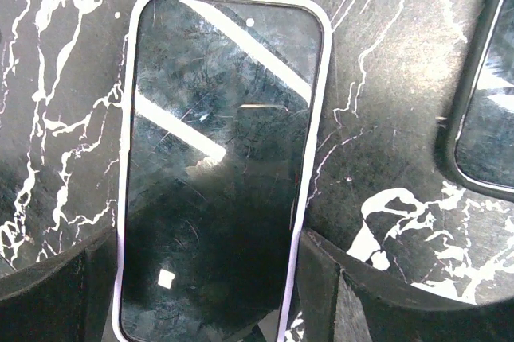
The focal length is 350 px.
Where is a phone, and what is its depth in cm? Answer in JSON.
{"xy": [228, 63], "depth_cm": 12.9}
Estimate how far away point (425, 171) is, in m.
0.127
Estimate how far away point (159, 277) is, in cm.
14.5
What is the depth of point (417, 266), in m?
0.135
